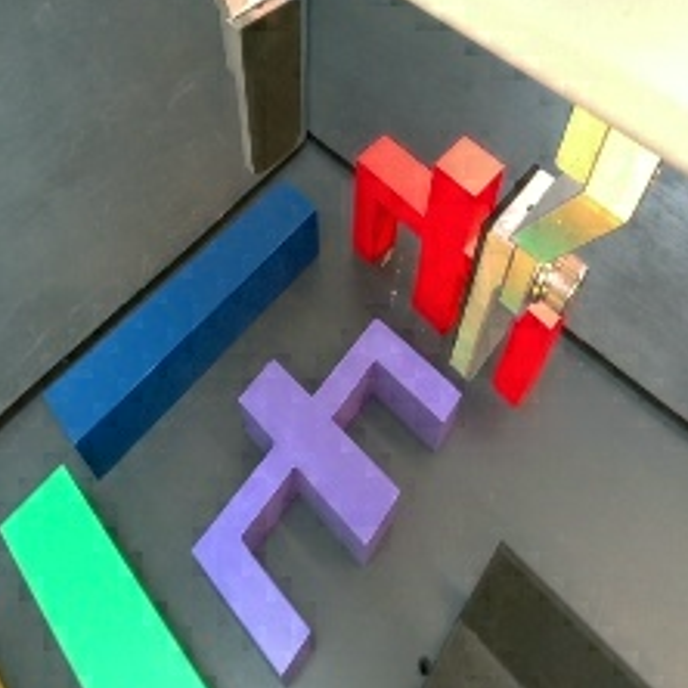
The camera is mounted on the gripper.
Give me the range from the camera to point (509, 655). (in inches) Tell me briefly.

It's about 9.8 inches away.

Give me the range from the camera to point (66, 202). (in inches) Tell me briefly.

It's about 12.8 inches away.

Give me the range from the camera to point (680, 683). (in inches) Tell me briefly.

It's about 10.1 inches away.

Give me the range from the camera to point (562, 612). (in inches) Tell me briefly.

It's about 9.3 inches away.

Give me the range from the camera to point (302, 314). (in inches) Tell me briefly.

It's about 14.1 inches away.

Give me the range from the camera to point (131, 630). (in inches) Tell me briefly.

It's about 9.0 inches away.

